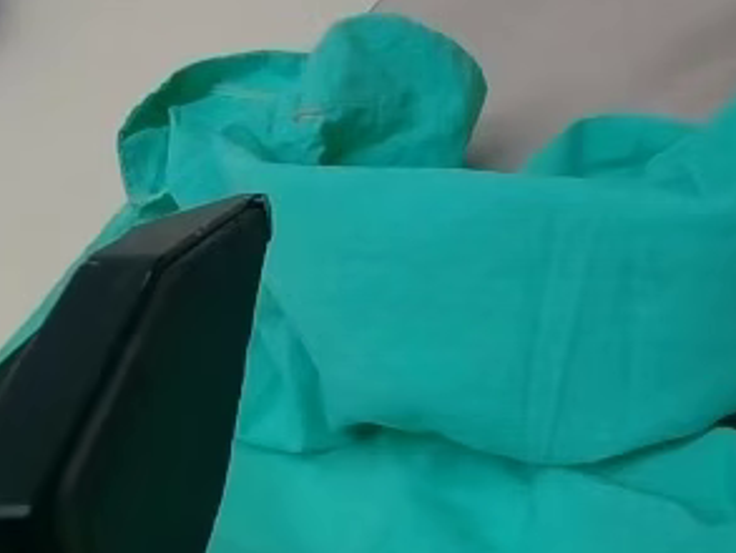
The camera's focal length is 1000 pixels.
- Camera-to-point (445, 101) range?
- It's roughly 317 mm from the lens.
- I'd like the distance from the camera to point (393, 506).
- Approximately 267 mm.
- By how much does the camera's distance to point (242, 91) exceed its distance to point (352, 453)?
- Point (242, 91) is 78 mm farther back.
- Say whether point (202, 187) sits closer to the lens than point (599, 393) does.
- No
- Tell me if point (659, 338) is beyond 130 mm from the camera.
- Yes
- From point (242, 91), how far is point (599, 393)?
- It comes to 182 mm.
